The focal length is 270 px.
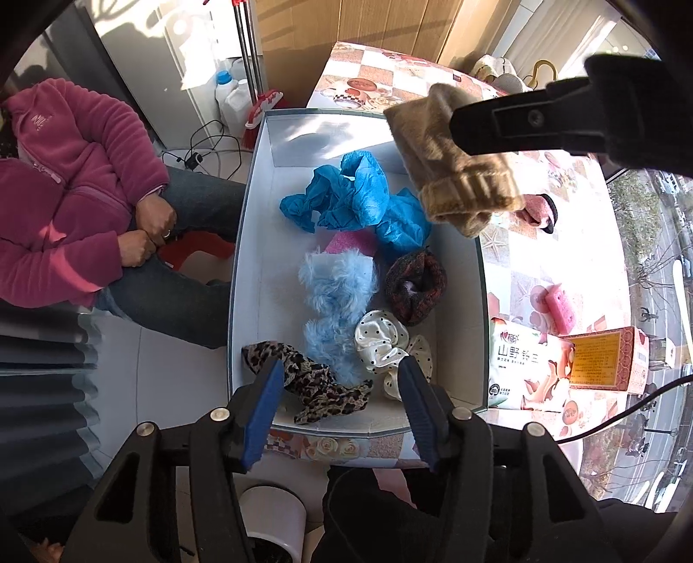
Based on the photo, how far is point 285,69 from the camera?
69.6 centimetres

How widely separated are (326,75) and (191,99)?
0.66 meters

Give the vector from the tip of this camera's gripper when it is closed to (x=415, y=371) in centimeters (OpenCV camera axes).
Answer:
(3.0, -0.4, -3.0)

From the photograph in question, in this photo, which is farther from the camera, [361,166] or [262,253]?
[262,253]

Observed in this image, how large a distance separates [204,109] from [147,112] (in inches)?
10.27

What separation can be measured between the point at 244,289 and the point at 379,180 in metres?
0.15

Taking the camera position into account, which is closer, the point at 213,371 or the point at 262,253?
the point at 262,253

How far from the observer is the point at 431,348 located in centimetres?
28.2

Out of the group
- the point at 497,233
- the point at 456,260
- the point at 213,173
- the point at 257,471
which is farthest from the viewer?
the point at 213,173

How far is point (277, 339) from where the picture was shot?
10.69 inches

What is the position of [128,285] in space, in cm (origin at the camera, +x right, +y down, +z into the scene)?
(-38.5, -1.8, 37.1)

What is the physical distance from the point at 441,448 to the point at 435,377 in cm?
22.8

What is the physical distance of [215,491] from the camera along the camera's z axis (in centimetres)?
4.6

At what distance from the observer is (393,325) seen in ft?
0.80

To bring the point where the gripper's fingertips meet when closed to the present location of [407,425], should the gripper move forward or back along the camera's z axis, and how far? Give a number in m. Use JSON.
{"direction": "forward", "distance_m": 0.049}

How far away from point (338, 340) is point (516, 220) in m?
0.33

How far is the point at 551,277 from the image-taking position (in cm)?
32.2

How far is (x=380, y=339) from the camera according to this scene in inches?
9.14

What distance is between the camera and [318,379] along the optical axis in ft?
0.67

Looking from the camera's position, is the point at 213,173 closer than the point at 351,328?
No

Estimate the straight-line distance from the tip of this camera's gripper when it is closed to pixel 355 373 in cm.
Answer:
11.1

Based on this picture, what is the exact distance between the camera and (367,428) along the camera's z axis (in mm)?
180

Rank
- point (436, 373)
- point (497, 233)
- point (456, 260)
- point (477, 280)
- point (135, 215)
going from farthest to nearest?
point (135, 215) > point (497, 233) > point (436, 373) > point (456, 260) > point (477, 280)

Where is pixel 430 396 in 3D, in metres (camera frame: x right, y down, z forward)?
(0.032, 0.036, 0.085)

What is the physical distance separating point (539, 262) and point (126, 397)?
129.8 centimetres

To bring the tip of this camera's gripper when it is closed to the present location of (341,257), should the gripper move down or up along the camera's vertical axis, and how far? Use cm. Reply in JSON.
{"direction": "up", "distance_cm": 6.8}

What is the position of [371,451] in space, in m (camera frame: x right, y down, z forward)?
(0.034, 0.169, 0.252)
